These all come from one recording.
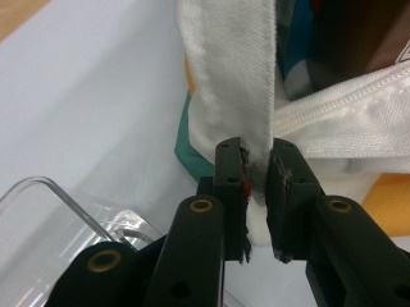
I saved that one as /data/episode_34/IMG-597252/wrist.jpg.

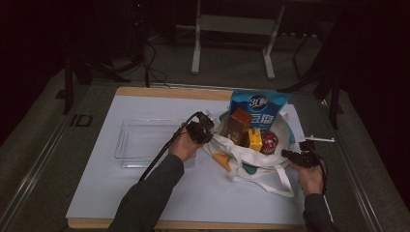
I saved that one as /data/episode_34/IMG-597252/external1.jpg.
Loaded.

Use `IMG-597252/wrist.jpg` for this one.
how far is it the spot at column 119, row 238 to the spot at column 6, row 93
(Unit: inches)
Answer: 5.8 inches
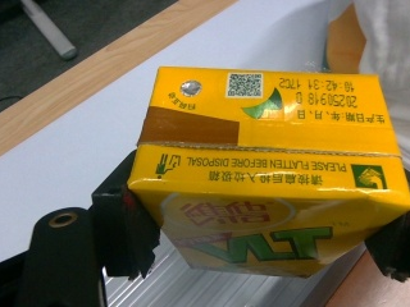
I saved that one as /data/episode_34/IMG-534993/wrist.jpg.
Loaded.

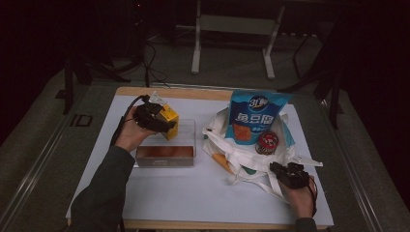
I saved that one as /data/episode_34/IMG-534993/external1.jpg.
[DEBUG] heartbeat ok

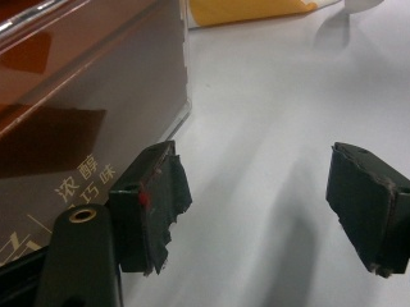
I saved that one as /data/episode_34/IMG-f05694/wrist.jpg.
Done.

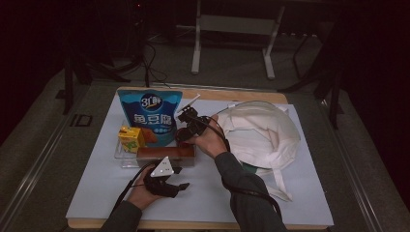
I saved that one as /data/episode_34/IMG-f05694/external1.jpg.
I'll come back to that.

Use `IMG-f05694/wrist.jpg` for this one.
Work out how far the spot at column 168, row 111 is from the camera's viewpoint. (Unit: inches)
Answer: 5.1 inches
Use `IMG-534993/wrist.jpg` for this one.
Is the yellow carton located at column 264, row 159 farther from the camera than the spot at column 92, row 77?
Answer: No
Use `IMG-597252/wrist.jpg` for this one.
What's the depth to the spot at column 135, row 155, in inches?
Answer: 7.4 inches
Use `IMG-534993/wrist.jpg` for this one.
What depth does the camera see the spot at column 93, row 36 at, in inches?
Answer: 52.1 inches
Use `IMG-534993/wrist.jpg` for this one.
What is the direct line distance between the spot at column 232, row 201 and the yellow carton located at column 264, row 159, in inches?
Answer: 0.5 inches
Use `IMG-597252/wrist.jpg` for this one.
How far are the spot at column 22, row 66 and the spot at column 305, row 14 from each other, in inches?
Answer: 8.4 inches
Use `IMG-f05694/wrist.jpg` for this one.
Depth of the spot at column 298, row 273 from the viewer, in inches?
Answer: 4.0 inches
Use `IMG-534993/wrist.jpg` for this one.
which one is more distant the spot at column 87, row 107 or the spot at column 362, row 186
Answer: The spot at column 87, row 107
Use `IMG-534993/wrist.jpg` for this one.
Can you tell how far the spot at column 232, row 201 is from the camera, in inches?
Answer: 2.7 inches
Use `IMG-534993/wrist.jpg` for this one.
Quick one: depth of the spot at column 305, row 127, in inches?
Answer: 2.9 inches
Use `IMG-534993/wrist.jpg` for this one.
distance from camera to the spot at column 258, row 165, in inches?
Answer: 2.7 inches
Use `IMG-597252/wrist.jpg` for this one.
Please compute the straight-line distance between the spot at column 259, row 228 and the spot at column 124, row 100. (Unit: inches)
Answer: 5.1 inches
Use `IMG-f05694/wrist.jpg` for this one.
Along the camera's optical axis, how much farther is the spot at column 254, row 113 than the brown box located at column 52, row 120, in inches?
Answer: 2.9 inches
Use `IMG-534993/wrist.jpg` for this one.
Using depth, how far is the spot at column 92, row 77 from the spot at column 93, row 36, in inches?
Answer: 44.5 inches
